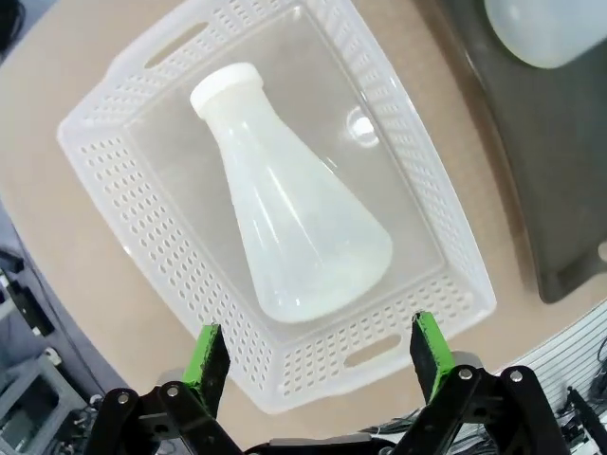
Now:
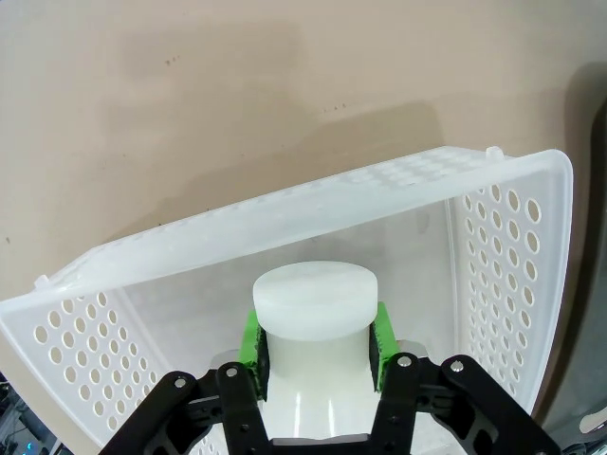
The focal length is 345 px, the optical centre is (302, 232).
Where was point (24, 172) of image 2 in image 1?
[73, 99]
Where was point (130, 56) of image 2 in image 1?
[126, 15]
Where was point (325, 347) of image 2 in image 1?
[238, 94]
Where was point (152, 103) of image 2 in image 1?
[141, 33]
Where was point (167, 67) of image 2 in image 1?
[145, 14]
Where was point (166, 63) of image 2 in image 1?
[145, 12]
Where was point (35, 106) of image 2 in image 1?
[77, 58]
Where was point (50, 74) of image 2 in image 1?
[84, 39]
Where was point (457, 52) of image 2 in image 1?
out of view
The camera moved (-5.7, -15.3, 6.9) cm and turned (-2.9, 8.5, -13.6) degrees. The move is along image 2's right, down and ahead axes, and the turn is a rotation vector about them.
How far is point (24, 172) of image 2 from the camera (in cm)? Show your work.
Match in image 1: (73, 99)
Lens distortion: too large to triangulate
Depth by eye ≈ 14.4 cm
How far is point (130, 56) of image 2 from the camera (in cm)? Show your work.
Match in image 1: (126, 15)
Lens distortion: too large to triangulate
Depth by eye ≈ 12.7 cm
